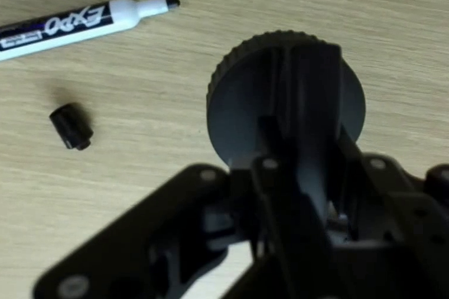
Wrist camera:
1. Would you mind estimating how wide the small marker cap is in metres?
My estimate is 0.023 m.
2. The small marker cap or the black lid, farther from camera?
The more distant is the small marker cap.
